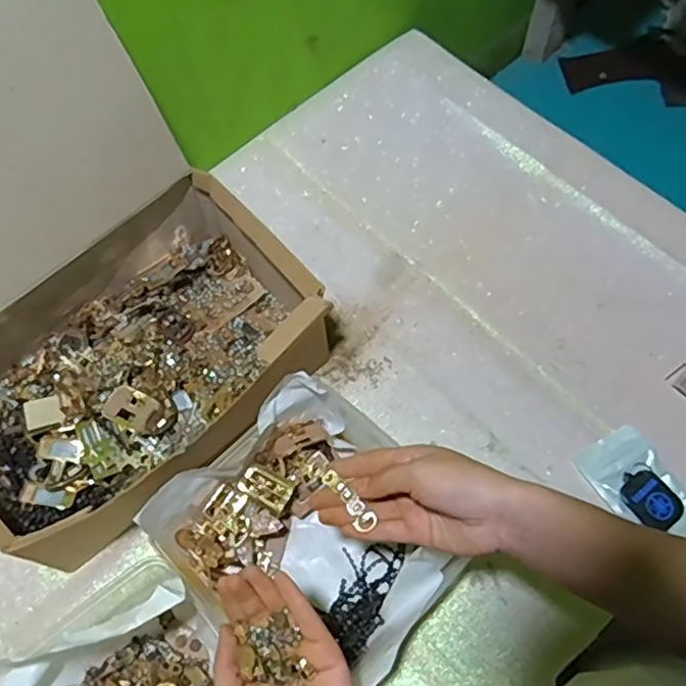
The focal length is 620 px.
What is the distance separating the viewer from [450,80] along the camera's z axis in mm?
749

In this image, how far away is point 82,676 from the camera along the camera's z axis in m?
0.483

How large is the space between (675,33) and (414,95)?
47.6 cm

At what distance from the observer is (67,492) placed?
1.635 feet

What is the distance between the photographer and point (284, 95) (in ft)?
2.381

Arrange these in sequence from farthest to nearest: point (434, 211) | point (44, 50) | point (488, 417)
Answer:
point (434, 211) > point (488, 417) > point (44, 50)

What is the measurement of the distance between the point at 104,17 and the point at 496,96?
431 millimetres

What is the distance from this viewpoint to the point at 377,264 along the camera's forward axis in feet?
2.173

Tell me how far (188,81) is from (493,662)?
1.946 ft

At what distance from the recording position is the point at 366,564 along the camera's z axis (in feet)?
1.723

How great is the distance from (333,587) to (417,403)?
18.5 cm

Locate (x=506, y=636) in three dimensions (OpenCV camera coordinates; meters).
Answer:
(0.134, 0.240, 0.501)

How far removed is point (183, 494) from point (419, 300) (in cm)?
30.3

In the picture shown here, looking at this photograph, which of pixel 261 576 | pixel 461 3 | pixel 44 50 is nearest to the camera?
pixel 261 576

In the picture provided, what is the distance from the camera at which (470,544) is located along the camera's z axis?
397 millimetres

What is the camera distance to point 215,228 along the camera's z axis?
2.122ft

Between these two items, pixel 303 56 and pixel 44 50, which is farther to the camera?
pixel 303 56

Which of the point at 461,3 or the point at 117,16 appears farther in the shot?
the point at 461,3

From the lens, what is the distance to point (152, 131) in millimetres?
545

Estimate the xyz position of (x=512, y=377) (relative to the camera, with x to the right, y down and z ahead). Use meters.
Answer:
(0.162, 0.033, 0.602)

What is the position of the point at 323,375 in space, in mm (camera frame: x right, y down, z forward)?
(-20, 32, 609)

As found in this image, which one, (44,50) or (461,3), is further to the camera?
(461,3)

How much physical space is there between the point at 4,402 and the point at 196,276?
220 mm
